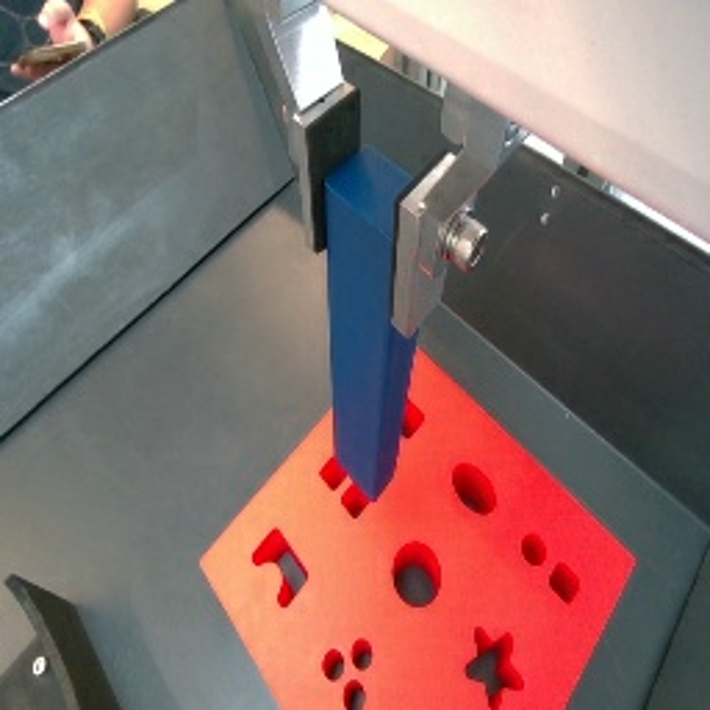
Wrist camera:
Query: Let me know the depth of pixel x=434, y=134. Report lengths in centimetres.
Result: 41.2
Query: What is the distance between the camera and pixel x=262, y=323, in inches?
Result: 19.1
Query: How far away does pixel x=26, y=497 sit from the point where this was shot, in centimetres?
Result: 41.3
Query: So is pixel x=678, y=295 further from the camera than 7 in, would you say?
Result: yes
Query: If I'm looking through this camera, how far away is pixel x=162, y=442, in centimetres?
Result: 42.9
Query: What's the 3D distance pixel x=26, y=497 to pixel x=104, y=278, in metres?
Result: 0.185
